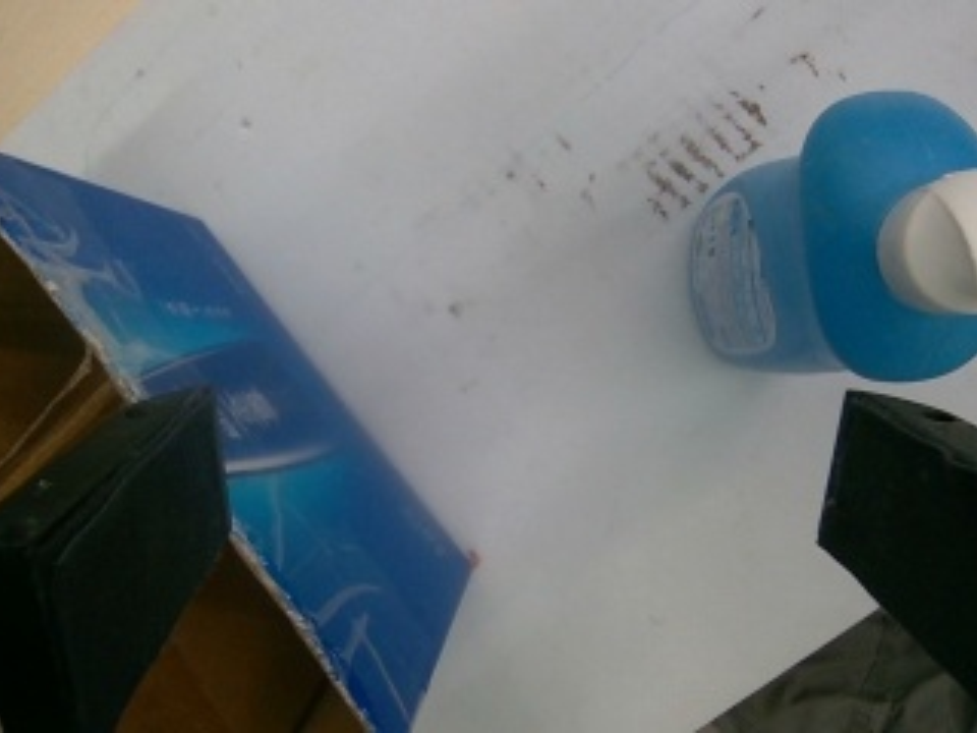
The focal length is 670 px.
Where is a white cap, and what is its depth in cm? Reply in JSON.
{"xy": [969, 230], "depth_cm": 14.4}
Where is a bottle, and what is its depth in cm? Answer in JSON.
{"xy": [874, 239], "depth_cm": 16.7}
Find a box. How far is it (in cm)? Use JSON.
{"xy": [25, 297], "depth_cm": 32.2}
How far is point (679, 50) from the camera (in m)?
0.33
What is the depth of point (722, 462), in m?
0.34
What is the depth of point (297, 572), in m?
0.21
